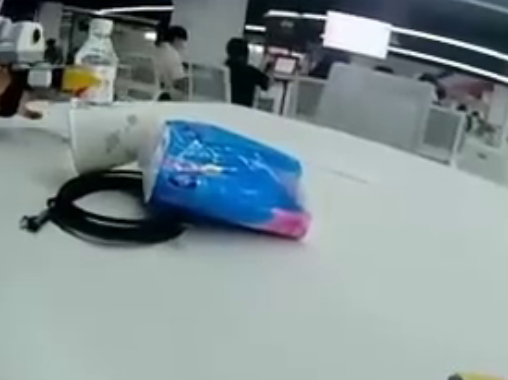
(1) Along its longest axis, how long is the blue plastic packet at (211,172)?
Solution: 128 mm
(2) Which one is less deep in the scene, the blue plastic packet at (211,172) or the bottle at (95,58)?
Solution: the blue plastic packet
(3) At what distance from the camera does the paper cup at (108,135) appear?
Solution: 358 mm
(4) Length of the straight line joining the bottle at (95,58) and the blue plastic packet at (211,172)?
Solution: 297 mm
